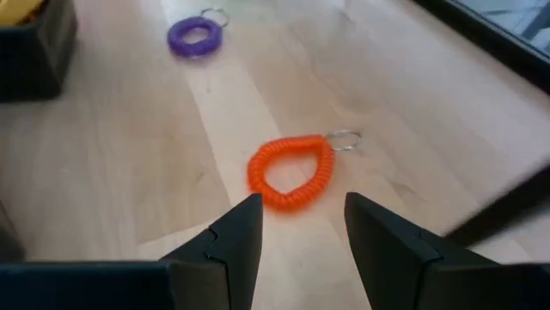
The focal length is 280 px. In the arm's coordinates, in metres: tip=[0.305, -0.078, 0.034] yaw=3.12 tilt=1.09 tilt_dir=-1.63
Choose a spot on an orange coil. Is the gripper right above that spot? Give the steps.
Orange coil: at (308, 145)
Spot straight below the gripper: (290, 249)
Offset right in the picture: about 0.012 m
Offset up in the picture: about 0.066 m
Picture right, in the arm's axes = (cos(yaw), sin(yaw)) = (cos(3.12), sin(3.12)) = (-1.000, 0.022)
Picture up, in the arm's axes = (-sin(yaw), cos(yaw)) = (-0.022, -1.000)
Move = offset right * picture right + offset up * picture up = 0.012 * (-1.000, 0.022) + 0.066 * (-0.022, -1.000) = (-0.013, -0.066) m
Target = tip + move = (0.305, -0.078) + (-0.013, -0.066) = (0.292, -0.144) m
Length of the move = sqrt((-0.013)^2 + (-0.066)^2) = 0.067 m
Lined up (within 0.02 m)? 0.067 >= 0.02, so no
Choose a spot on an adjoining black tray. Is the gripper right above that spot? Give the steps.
Adjoining black tray: at (37, 43)
Spot straight below the gripper: (290, 249)
Offset right in the picture: about -0.146 m
Offset up in the picture: about 0.090 m
Picture right, in the arm's axes = (cos(yaw), sin(yaw)) = (cos(3.12), sin(3.12)) = (-1.000, 0.022)
Picture up, in the arm's axes = (-sin(yaw), cos(yaw)) = (-0.022, -1.000)
Move = offset right * picture right + offset up * picture up = -0.146 * (-1.000, 0.022) + 0.090 * (-0.022, -1.000) = (0.144, -0.093) m
Target = tip + move = (0.305, -0.078) + (0.144, -0.093) = (0.449, -0.171) m
Length of the move = sqrt(0.144^2 + (-0.093)^2) = 0.171 m
Lined up (within 0.02 m)? 0.171 >= 0.02, so no
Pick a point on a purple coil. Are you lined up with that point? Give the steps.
Purple coil: at (199, 48)
Spot straight below the gripper: (290, 249)
Offset right in the picture: about -0.076 m
Offset up in the picture: about 0.168 m
Picture right, in the arm's axes = (cos(yaw), sin(yaw)) = (cos(3.12), sin(3.12)) = (-1.000, 0.022)
Picture up, in the arm's axes = (-sin(yaw), cos(yaw)) = (-0.022, -1.000)
Move = offset right * picture right + offset up * picture up = -0.076 * (-1.000, 0.022) + 0.168 * (-0.022, -1.000) = (0.072, -0.170) m
Target = tip + move = (0.305, -0.078) + (0.072, -0.170) = (0.377, -0.248) m
Length of the move = sqrt(0.072^2 + (-0.170)^2) = 0.185 m
Lined up (within 0.02 m)? 0.185 >= 0.02, so no
